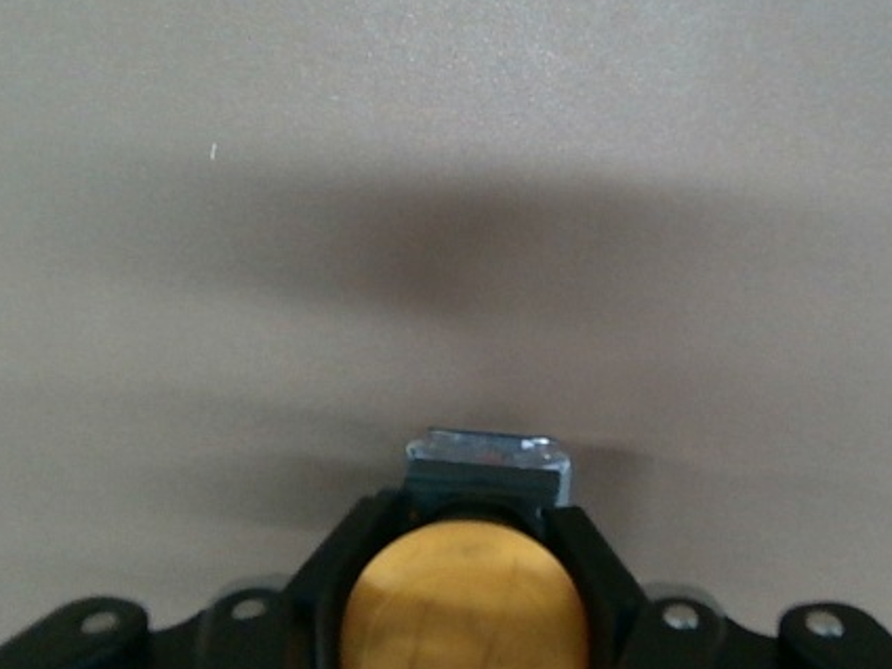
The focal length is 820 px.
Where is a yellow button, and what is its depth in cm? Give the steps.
Location: (463, 646)
Opposite edges: (341, 636), (585, 636)
Span in pixels = 585 - 341 = 244 px
Real span ≈ 3.6 cm
Distance = focal length × real span / span in pixels = 820 × 3.6 / 244 = 12.1 cm
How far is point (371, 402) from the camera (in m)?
0.199
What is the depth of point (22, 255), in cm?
19.3
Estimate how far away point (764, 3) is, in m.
0.185
